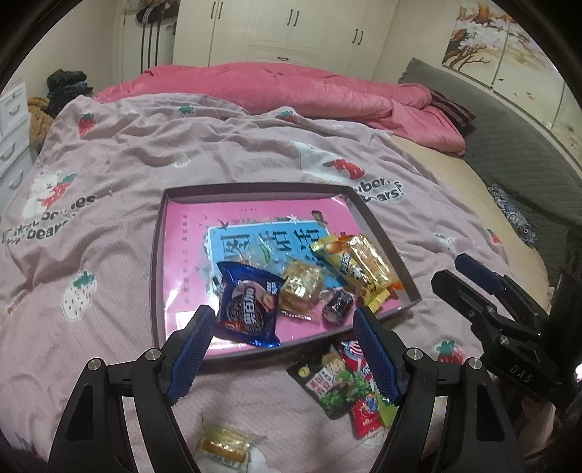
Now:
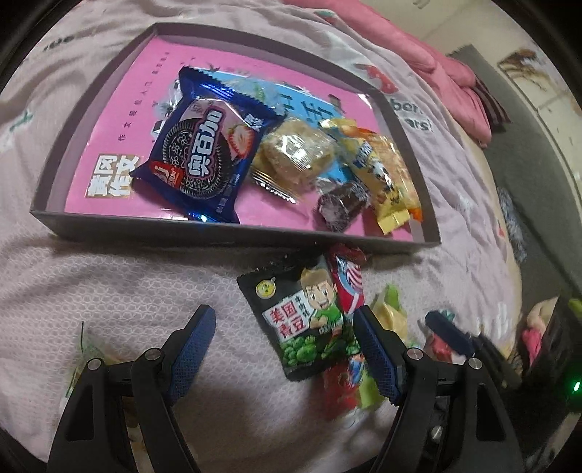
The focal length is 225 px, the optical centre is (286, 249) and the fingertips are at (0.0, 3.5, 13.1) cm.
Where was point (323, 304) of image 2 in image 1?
[338, 371]
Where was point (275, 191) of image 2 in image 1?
[295, 315]
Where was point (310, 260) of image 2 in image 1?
[325, 349]
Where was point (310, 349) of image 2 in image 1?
[337, 397]
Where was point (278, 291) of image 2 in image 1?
[311, 371]
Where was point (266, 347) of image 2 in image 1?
[312, 403]
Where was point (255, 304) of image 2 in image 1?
[300, 381]
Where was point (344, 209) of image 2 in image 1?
[338, 313]
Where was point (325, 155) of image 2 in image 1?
[318, 284]
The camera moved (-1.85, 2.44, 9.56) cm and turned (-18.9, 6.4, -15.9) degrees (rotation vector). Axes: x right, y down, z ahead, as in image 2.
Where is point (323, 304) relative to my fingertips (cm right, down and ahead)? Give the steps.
In image 1: (338, 371)
Lens distortion: large, but it mostly cancels out here
With the camera's turn undone = (338, 371) rotated by (18.9, -6.4, 15.9) degrees = (287, 292)
Disparity in x = 287 − 323 = -36 px
Pixels from centre = 287 − 286 = 1 px
Depth = (focal length × move right − pixels from centre × move ahead) ÷ disparity = (225 × (-1.85) − 1 × 9.56) ÷ (-36) = (-416.25 − 9.56) ÷ (-36) = -425.81 ÷ (-36) = 11.8 cm
Right of the camera = (x − centre x) × depth ÷ focal length = (323 − 286) × 11.8 ÷ 225 = 1.9 cm
Down from the camera = (y − centre y) × depth ÷ focal length = (304 − 249) × 11.8 ÷ 225 = 2.9 cm
Offset = (right, down, depth) − fingertips = (1.9, 2.9, 11.8) − (0.0, 3.5, 13.1) = (1.9, -0.6, -1.3) cm
Would the fingertips close on that exact spot? yes
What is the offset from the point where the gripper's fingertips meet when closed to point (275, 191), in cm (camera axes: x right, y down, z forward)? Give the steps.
In image 1: (295, 315)
Lens distortion: too large to triangulate
Depth by eye ≈ 13.3 cm
Right of the camera = (x − centre x) × depth ÷ focal length = (275 − 286) × 13.3 ÷ 225 = -0.7 cm
Down from the camera = (y − centre y) × depth ÷ focal length = (191 − 249) × 13.3 ÷ 225 = -3.4 cm
Offset = (right, down, depth) − fingertips = (-0.7, -3.4, 13.3) − (0.0, 3.5, 13.1) = (-0.7, -6.9, 0.2) cm
Would the fingertips close on that exact spot? no
